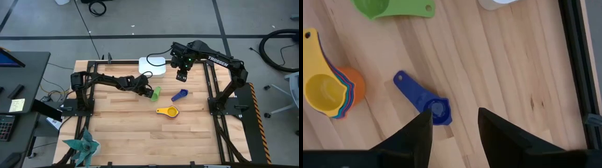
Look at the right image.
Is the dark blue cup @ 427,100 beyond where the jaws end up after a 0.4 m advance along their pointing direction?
no
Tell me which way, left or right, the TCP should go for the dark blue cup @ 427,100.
left
